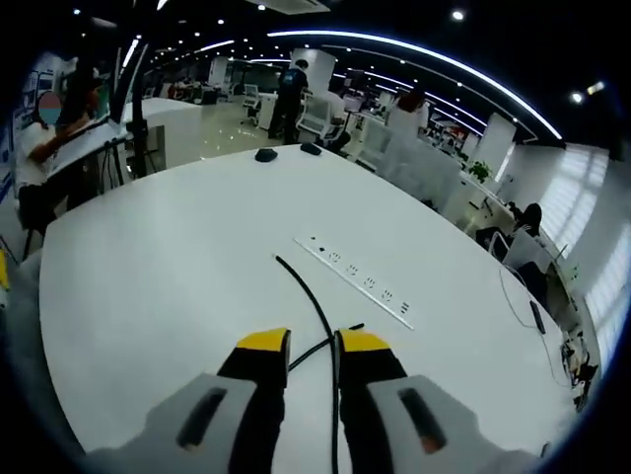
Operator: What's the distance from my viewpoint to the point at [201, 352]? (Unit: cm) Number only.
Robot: 21.0
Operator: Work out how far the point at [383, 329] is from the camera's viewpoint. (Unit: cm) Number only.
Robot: 30.8
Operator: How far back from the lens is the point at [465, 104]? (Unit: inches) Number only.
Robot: 147.7
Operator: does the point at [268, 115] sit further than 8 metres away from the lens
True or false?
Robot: False
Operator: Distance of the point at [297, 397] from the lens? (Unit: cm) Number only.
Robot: 20.2
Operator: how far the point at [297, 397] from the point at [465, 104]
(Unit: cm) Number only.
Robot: 681.9
